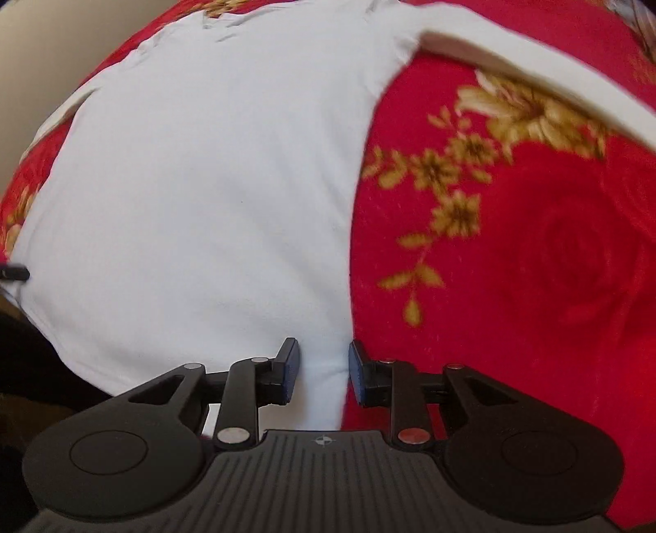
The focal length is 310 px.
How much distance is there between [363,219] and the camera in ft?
0.662

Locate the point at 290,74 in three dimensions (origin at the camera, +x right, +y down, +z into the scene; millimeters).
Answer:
(-36, -207, 268)

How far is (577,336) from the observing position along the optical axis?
152mm

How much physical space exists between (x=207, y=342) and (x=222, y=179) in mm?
134

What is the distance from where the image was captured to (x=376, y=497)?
41mm

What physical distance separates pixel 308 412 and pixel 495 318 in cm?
12.7

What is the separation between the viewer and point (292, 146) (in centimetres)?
23.4

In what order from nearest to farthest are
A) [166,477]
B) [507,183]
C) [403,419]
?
[166,477]
[403,419]
[507,183]

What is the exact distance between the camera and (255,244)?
212 millimetres

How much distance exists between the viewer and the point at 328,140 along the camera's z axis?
0.229 meters

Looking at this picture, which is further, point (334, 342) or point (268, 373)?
point (334, 342)

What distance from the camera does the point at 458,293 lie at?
17.8cm

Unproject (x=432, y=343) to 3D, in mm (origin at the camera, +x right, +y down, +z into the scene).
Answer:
(64, 41, 172)

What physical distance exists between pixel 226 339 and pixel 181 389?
0.383ft

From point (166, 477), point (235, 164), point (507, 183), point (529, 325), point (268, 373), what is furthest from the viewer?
point (235, 164)

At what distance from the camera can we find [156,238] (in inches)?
9.01

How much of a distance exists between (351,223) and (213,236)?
0.103 metres

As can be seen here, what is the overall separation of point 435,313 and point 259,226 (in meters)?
0.134

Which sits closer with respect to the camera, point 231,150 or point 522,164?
point 522,164

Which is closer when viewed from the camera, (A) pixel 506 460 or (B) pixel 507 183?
(A) pixel 506 460

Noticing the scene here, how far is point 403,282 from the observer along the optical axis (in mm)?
185

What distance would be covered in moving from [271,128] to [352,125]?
0.072 meters

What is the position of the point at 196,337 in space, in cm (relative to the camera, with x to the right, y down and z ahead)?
(-8.6, 4.2, 19.1)
